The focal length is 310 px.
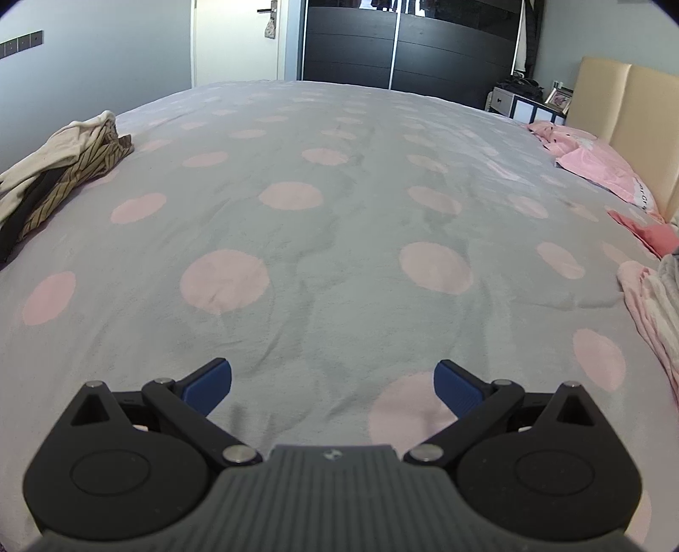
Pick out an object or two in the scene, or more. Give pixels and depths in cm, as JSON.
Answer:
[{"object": "bedspread", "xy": [340, 212], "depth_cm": 30.7}]

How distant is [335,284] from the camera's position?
0.229 m

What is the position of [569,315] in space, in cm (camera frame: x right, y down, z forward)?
(20.7, 2.6, 22.6)

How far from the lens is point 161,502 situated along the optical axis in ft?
0.125

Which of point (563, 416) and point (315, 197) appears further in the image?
point (315, 197)

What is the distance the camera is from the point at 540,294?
0.801 feet

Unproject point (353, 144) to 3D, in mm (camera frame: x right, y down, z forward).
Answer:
(29, -234, 488)

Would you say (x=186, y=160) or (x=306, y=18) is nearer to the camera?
(x=186, y=160)

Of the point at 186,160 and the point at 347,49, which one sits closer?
the point at 186,160

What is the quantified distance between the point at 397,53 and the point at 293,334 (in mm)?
2317

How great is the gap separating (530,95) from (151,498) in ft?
7.367

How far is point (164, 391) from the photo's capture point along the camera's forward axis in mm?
78

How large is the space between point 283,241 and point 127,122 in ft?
2.663

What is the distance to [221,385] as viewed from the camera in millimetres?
117

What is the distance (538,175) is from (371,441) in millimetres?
651

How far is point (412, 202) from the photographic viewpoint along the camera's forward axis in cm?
34.2

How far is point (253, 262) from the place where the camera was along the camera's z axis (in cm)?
23.8

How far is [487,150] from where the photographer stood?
0.599 meters
